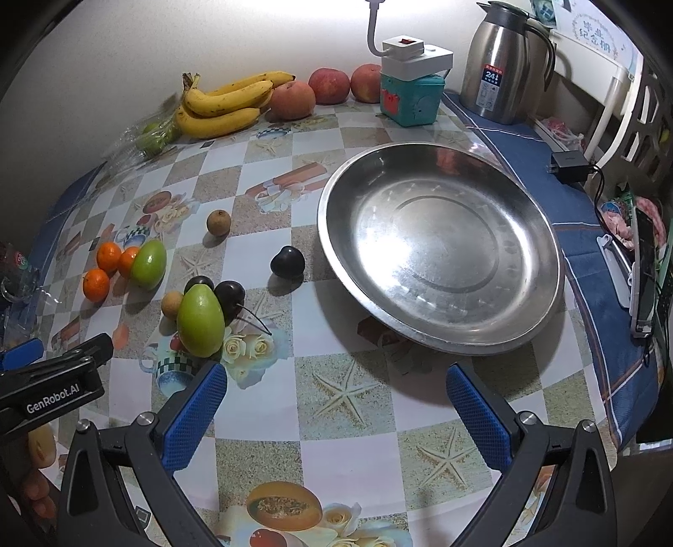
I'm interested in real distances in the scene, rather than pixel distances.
Point (272, 383) and point (217, 337): distance? A rough figure will do.
I'd say 51 mm.
Compare the depth of point (152, 199) and point (277, 232). Which is farther?
Farther: point (152, 199)
Point (272, 383) is how far from the camera? A rough figure will do.
I'd estimate 173 mm.
Please estimate how far point (382, 390) lies from point (486, 351). A rough figure will do.
Best guess: 75 mm.
